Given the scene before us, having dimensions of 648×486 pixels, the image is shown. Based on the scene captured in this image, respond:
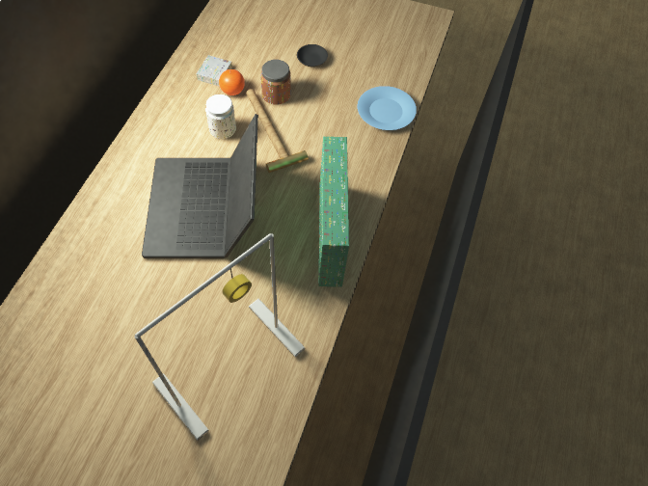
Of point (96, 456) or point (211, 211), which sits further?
point (211, 211)

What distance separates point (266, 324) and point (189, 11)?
3.913 feet

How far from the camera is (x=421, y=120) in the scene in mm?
2621

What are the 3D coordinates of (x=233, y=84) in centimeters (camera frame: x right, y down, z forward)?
(-25.1, -44.1, 162.9)

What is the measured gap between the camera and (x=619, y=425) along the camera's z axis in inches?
78.26

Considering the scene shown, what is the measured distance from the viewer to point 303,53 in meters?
1.767

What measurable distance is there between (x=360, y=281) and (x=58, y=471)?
1.284m

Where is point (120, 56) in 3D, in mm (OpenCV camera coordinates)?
(-575, -526, 1635)

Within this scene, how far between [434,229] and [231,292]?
148.7 cm

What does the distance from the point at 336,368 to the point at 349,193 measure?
755 millimetres

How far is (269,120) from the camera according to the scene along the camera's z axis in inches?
63.48

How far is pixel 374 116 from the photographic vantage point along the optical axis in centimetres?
165.9

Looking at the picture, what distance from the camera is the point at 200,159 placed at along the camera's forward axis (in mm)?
1546

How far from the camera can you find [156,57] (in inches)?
72.33

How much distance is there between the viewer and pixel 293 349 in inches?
51.01

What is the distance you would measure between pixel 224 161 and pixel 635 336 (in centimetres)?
159.3

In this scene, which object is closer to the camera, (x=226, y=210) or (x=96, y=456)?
(x=96, y=456)

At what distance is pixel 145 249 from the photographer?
1.403 metres

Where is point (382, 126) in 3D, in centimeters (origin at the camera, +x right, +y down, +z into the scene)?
(15.9, -31.9, 162.8)

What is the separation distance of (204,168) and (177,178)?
0.248 ft
